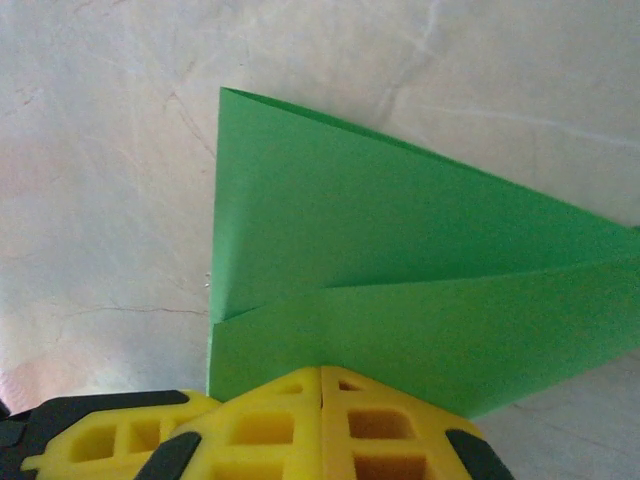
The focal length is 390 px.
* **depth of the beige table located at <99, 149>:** 121 millimetres
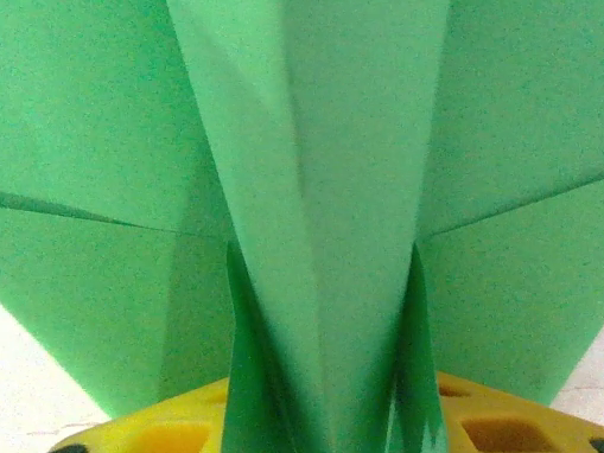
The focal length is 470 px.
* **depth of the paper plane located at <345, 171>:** 61 millimetres
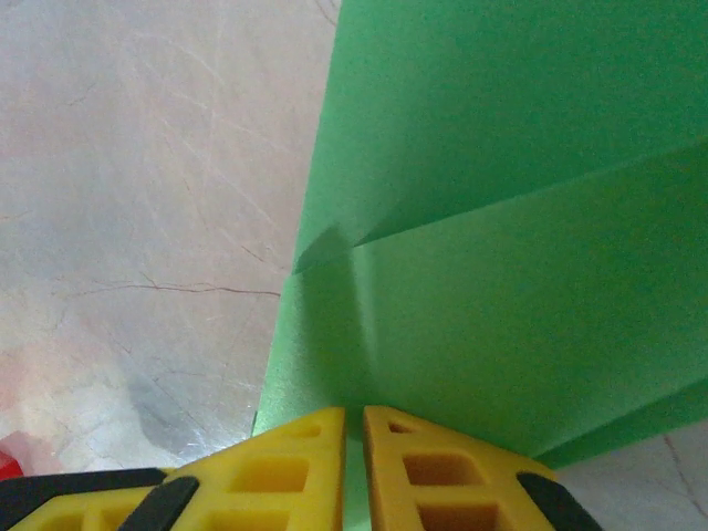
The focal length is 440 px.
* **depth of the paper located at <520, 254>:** 61 millimetres
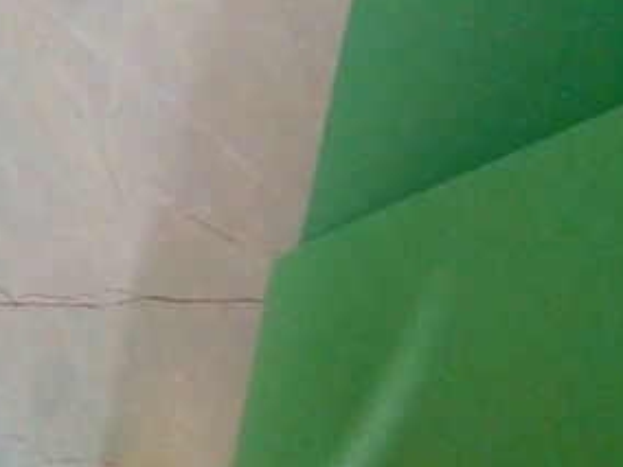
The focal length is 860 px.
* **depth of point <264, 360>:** 104 millimetres
